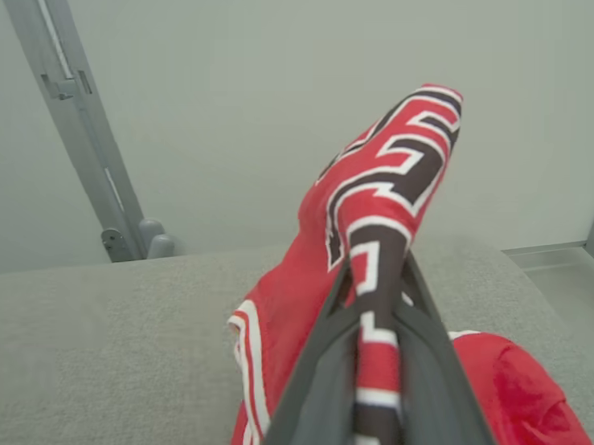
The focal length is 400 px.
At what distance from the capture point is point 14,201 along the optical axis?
2.432 feet

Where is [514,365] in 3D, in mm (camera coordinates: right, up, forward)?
(136, -91, 232)

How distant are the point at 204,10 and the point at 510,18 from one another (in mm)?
464

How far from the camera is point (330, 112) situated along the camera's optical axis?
2.179ft

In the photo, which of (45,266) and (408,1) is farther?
(45,266)

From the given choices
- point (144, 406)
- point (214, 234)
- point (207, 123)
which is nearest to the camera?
point (144, 406)

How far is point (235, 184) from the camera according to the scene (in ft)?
2.416

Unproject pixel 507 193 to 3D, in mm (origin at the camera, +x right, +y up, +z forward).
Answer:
(419, 57, 739)

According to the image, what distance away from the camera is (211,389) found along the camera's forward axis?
11.44 inches

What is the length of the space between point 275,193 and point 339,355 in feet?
2.233

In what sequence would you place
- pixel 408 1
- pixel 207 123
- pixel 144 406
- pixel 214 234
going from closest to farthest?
pixel 144 406 → pixel 408 1 → pixel 207 123 → pixel 214 234

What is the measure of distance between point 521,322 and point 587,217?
0.633m

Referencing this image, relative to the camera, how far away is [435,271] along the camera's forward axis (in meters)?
0.389

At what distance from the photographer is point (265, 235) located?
0.790m

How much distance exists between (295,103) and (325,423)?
0.639 metres

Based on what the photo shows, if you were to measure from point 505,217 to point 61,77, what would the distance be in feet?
2.643

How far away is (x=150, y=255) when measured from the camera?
0.801 metres

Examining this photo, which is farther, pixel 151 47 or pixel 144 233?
pixel 144 233

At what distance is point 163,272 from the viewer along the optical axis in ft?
1.415

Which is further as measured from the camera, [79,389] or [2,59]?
[2,59]

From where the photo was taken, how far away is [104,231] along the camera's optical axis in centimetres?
77.7

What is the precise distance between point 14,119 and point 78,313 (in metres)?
0.441

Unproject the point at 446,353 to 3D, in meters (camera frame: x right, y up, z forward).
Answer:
(0.026, -0.022, 0.065)
